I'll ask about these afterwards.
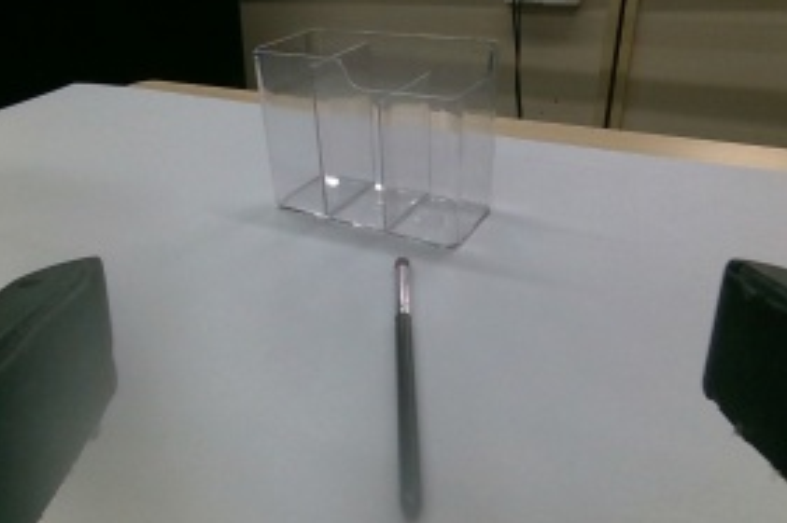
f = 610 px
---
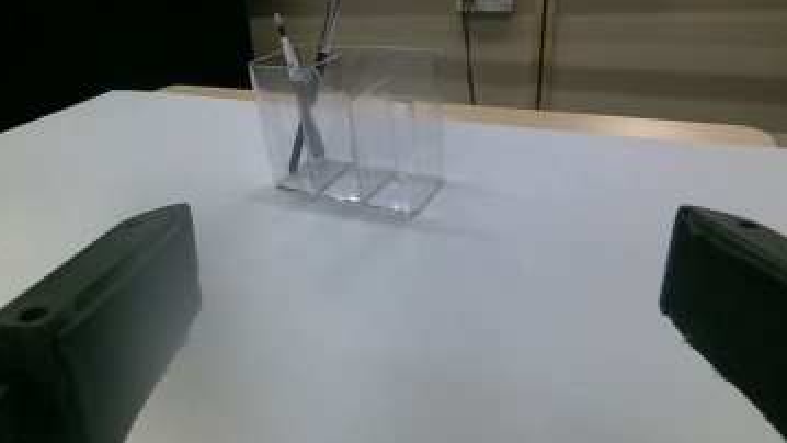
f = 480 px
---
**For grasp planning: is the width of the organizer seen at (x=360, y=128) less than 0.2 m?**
yes

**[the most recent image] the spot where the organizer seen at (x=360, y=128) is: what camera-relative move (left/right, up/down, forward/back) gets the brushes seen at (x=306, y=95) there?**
0.037 m to the right / 0.023 m down / 0.009 m back

